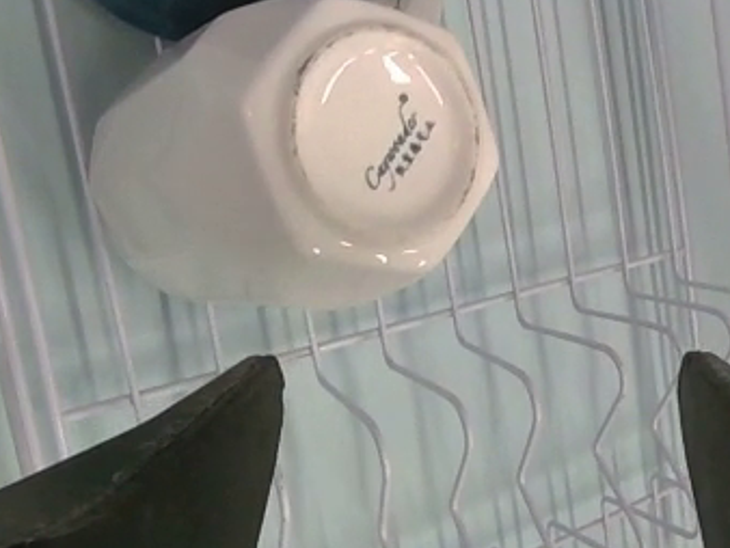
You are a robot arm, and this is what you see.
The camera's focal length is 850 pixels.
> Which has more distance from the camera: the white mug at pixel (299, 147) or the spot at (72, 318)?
Measured from the camera, the farther of the spot at (72, 318) and the white mug at pixel (299, 147) is the spot at (72, 318).
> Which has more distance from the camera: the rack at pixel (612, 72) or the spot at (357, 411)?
Measured from the camera, the farther of the spot at (357, 411) and the rack at pixel (612, 72) is the rack at pixel (612, 72).
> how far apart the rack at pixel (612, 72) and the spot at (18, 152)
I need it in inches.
The distance separating the rack at pixel (612, 72) and the spot at (18, 152) is roughly 10.0 inches.
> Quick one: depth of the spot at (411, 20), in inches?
The distance between the lens and the spot at (411, 20) is 7.4 inches.
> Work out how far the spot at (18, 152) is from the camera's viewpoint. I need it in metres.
The spot at (18, 152) lies at roughly 0.276 metres from the camera.
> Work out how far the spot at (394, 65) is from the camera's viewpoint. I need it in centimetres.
The spot at (394, 65) has a depth from the camera of 18.5 centimetres.
